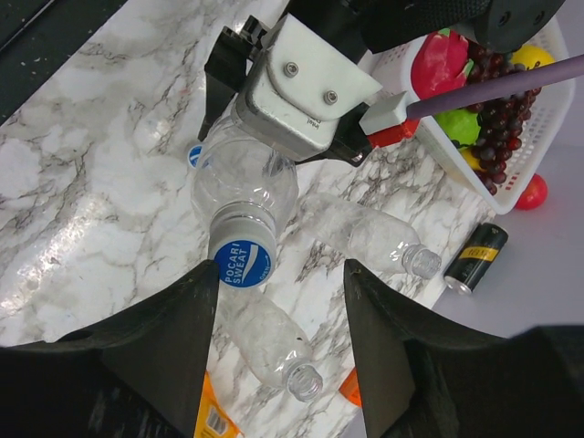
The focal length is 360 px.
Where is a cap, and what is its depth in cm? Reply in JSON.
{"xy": [242, 239], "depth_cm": 14.7}
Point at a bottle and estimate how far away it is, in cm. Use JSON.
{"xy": [244, 196], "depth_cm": 17.3}
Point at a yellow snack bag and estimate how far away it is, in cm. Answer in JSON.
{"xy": [213, 423], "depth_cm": 44.1}
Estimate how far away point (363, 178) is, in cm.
54.4
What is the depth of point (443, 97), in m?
0.134
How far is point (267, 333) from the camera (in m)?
0.345
